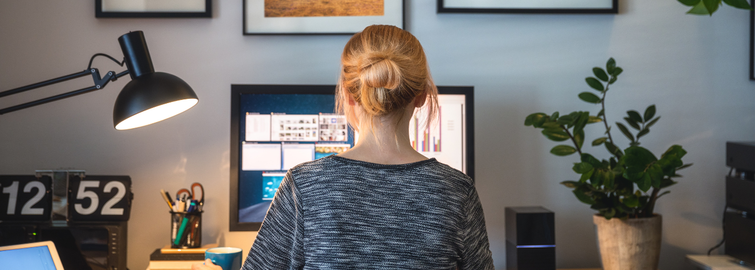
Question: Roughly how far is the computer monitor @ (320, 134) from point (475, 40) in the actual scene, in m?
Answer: 0.54m

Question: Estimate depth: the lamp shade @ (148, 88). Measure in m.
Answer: 1.05m

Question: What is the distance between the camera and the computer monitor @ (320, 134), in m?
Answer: 1.51m

